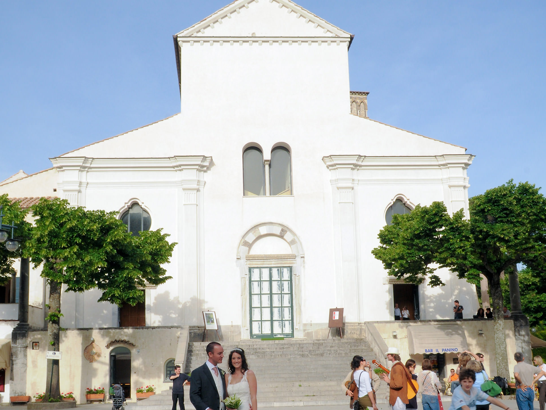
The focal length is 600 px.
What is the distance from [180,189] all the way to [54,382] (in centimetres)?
960

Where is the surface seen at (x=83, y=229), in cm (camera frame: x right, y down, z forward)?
(-637, 82, 2012)

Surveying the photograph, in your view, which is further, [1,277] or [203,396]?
[1,277]

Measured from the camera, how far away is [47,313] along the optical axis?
2493 centimetres

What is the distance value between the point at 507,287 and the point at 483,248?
21600 mm

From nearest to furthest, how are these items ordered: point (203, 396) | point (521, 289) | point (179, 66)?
point (203, 396)
point (179, 66)
point (521, 289)

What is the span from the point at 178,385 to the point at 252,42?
17.6m

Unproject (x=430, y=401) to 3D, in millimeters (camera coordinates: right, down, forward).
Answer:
(2924, 3639, 11142)

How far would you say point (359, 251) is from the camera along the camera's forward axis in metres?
26.0

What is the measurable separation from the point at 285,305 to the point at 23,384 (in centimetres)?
1075

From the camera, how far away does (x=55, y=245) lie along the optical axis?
65.8 ft

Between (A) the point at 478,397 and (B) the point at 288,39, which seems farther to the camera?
(B) the point at 288,39

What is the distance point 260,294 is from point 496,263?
32.0 feet

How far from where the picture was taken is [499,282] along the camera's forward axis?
22549mm

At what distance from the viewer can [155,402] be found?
1895cm

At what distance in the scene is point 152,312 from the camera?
82.4 feet

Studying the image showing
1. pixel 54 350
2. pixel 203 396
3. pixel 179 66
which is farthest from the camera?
pixel 179 66

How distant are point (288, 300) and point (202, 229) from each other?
4.85 meters

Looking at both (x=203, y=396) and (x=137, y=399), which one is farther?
(x=137, y=399)

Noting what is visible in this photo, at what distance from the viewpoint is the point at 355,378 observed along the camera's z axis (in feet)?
37.1

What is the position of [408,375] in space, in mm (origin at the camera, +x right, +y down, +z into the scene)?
(2406, 3029, 10647)

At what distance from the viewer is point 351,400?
11.5 m

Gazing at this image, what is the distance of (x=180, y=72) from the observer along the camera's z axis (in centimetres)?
3061
